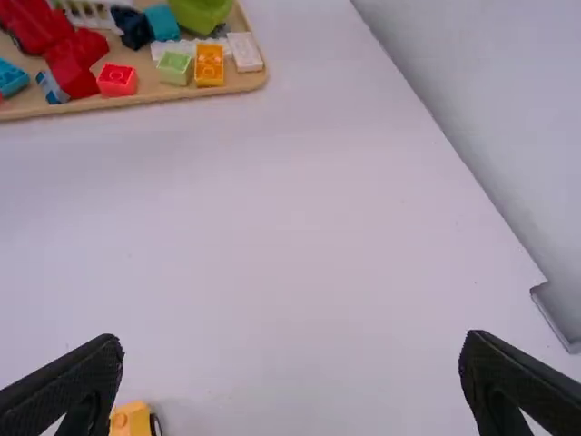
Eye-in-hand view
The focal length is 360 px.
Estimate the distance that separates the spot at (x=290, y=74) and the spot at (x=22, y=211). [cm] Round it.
Around 33 cm, point to point.
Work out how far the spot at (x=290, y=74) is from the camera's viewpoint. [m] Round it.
It's about 0.46 m away.
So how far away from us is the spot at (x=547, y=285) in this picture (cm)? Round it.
It's about 37 cm away.
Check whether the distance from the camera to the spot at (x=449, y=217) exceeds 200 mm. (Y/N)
Y.
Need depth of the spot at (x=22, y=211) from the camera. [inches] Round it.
12 in, roughly.
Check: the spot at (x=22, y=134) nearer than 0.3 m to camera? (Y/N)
N.
